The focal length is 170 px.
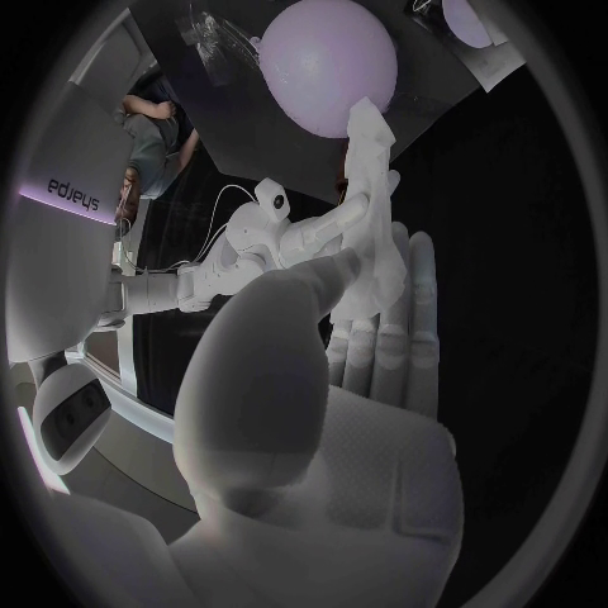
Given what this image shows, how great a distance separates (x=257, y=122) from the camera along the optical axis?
34.0 centimetres

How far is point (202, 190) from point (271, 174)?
0.833m

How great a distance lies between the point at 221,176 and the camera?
3.377 ft

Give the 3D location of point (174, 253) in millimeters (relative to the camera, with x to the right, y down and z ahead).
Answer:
(-999, -312, 1047)

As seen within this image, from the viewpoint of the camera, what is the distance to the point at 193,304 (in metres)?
0.409

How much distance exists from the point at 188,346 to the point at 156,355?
30.7 cm

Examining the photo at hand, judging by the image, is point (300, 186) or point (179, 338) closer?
point (300, 186)

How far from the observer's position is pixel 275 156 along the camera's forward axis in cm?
47.0

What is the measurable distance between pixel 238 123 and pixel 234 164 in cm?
21.2

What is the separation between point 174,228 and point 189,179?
0.322 meters

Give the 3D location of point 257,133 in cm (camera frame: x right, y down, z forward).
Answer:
(-13.7, -38.9, 38.1)

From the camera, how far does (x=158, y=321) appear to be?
980mm

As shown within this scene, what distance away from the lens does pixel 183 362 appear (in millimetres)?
1058

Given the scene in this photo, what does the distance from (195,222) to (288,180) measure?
88.3 centimetres

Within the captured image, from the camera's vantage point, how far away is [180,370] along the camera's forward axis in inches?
41.65

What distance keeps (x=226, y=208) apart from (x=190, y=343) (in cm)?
83.0

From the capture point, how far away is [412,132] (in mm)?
246

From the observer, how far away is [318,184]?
0.575m

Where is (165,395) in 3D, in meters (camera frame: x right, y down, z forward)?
(-1.148, 0.590, 1.039)
